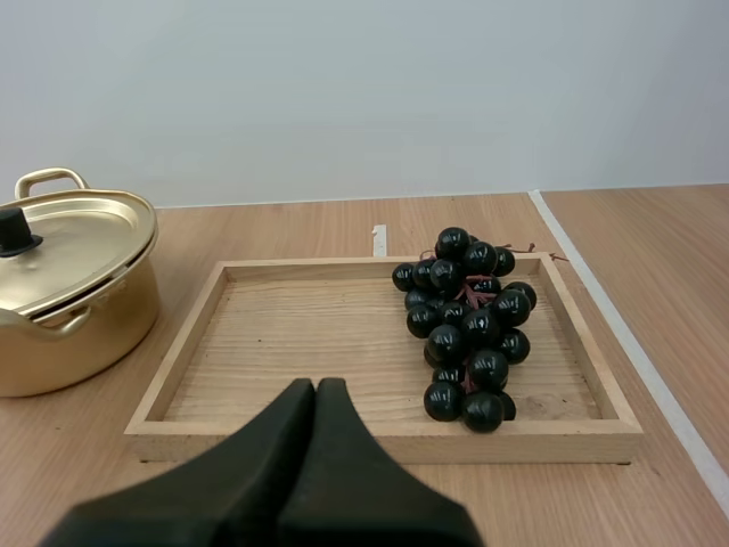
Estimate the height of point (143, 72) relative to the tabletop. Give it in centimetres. About 14.1 cm.
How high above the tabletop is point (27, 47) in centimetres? About 16.8 cm.
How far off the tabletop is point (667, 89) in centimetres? About 9.8 cm.
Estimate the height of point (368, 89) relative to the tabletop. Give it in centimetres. About 11.3 cm.
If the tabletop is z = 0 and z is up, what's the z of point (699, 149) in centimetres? About 3.8 cm.
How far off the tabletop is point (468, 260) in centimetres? About 6.1 cm.
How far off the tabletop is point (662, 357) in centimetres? About 0.0 cm.
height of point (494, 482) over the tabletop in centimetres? About 0.0 cm.
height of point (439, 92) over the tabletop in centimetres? About 10.6 cm.
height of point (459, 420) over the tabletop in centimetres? About 2.2 cm.
